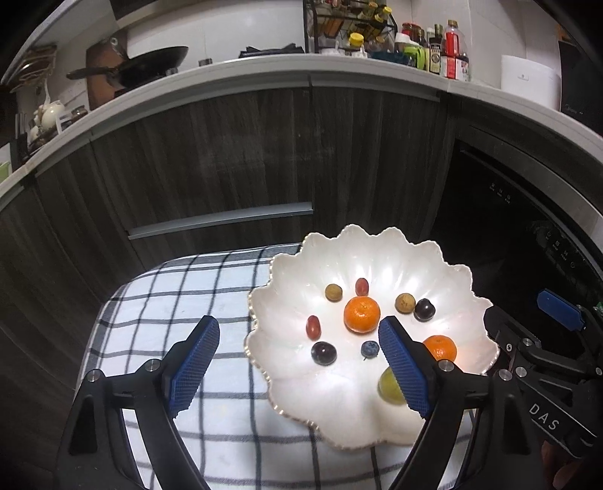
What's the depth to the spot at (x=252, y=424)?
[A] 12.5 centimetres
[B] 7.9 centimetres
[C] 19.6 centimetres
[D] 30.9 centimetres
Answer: C
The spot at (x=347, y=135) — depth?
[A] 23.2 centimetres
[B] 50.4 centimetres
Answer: B
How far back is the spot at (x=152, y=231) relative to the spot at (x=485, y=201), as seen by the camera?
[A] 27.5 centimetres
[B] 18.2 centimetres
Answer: B
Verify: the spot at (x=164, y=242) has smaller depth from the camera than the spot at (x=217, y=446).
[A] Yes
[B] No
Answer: B
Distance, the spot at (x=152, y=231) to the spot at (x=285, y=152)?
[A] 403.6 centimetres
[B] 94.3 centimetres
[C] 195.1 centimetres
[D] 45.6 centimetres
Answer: D
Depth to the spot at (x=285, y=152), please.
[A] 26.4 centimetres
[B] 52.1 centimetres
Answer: B
